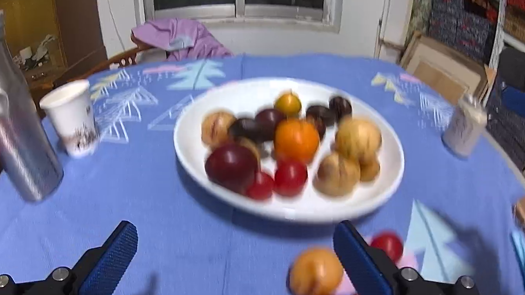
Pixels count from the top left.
Query: Viewing this image upside down (turned, not mirrored), which side of the white paper cup is the yellow-orange fruit seen at (315,275) on, left or right?
Result: left
Query: Which way should a virtual pan shift the view, left or right, so that the purple cloth seen at (180,38) drifts toward the edge?
Result: right
